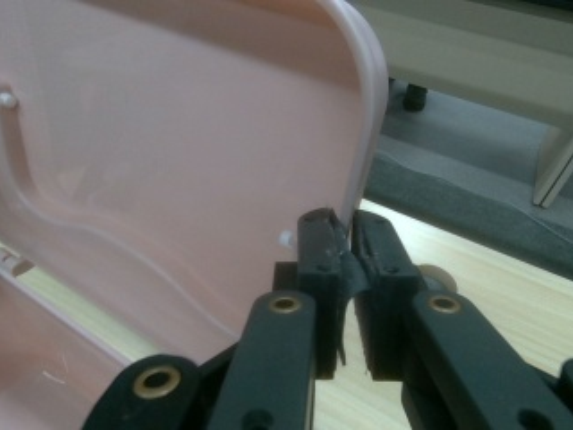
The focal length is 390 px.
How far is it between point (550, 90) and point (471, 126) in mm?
632

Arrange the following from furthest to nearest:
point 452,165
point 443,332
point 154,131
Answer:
1. point 452,165
2. point 154,131
3. point 443,332

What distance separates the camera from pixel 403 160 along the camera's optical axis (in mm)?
1653

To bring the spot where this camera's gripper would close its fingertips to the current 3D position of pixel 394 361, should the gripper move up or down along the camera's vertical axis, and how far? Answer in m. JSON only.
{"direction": "down", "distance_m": 0.021}

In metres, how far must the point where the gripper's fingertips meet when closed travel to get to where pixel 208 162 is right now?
0.084

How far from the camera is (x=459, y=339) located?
0.194 ft

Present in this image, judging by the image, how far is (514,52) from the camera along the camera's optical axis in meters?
1.280

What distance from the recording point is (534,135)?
188.6cm

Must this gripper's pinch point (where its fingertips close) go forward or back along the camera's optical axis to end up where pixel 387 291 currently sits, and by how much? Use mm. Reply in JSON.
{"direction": "back", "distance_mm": 36}

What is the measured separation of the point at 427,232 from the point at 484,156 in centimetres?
148.3

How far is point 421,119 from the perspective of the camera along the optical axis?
1.934 m

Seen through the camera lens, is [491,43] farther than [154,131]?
Yes

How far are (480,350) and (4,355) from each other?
324mm

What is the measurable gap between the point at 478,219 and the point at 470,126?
729mm

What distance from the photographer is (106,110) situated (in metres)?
0.193

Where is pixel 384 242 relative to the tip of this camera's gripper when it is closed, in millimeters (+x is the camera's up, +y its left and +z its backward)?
(2, -9, 22)

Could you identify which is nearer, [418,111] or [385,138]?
[385,138]

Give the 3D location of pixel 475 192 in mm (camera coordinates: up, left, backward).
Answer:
(89, -754, -1514)

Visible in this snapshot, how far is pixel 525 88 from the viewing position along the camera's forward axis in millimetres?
1327

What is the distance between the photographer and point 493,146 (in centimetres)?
178.5

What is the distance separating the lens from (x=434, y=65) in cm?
145.0

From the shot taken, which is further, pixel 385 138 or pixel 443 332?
pixel 385 138

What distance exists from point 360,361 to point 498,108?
141.1 cm

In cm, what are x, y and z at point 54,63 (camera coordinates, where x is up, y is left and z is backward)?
(7.7, 11.7, -20.0)

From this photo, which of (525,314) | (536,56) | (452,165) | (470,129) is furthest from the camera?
(470,129)

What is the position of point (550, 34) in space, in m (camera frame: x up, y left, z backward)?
(0.571, -0.839, -1.189)

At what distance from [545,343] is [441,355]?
1.239 feet
